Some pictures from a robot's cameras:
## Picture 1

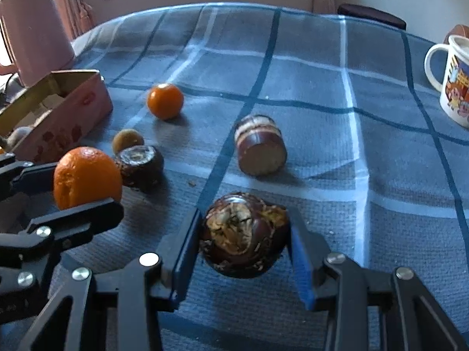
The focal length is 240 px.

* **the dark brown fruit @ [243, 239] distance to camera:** 9 cm
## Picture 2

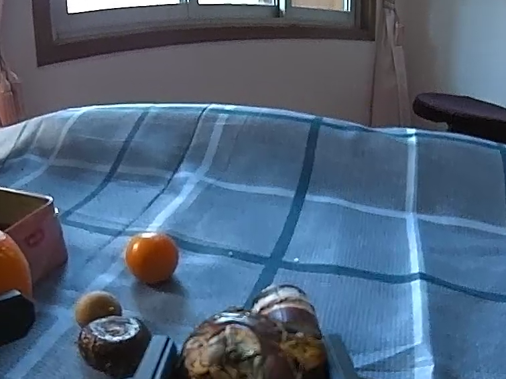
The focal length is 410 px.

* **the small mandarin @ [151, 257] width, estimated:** 4 cm
